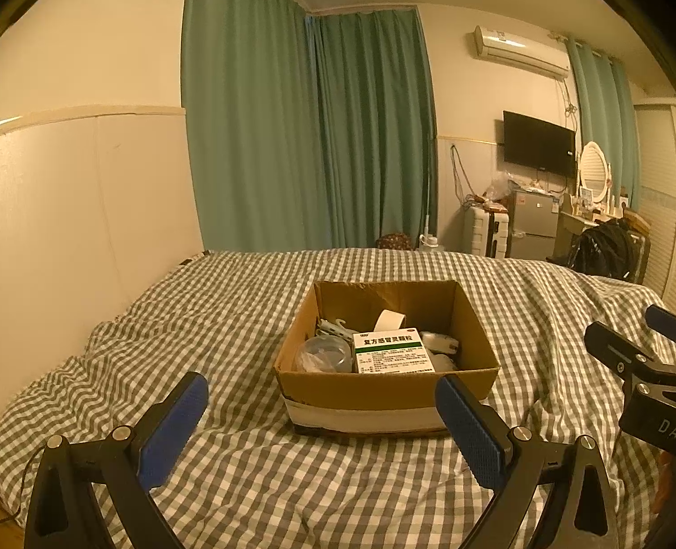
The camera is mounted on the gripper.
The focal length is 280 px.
What distance is the cardboard box at (x=388, y=388) from the camera at?
9.0 inches from the camera.
Camera distance of the checked bed at (x=242, y=482)?
8.1 inches from the camera.
Give the depth of the surface at (x=276, y=309) relative to the camera.
That's 19.5 inches.
I'm wondering how far the plastic bag at (x=325, y=355) is from the tape roll at (x=388, y=321).
Around 4.0 inches.
Relative to the camera, is the tape roll at (x=388, y=321) nearer than the medicine box at (x=392, y=353)?
No.
the depth at the plastic bag at (x=325, y=355)?
That's 11.4 inches.
Which of the surface at (x=472, y=325) and the surface at (x=431, y=157) is at the front, depth-wise?
Should be the surface at (x=472, y=325).
How much distance lies between the medicine box at (x=392, y=353) and the cardboard box at (x=388, y=388), point to point?
1.9 inches
